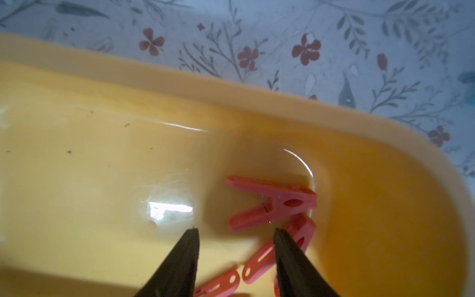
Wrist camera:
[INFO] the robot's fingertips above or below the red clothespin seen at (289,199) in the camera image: Below
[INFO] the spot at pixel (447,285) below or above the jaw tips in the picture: Below
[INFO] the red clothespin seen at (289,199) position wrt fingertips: Right 3 cm, up 2 cm and forward 1 cm
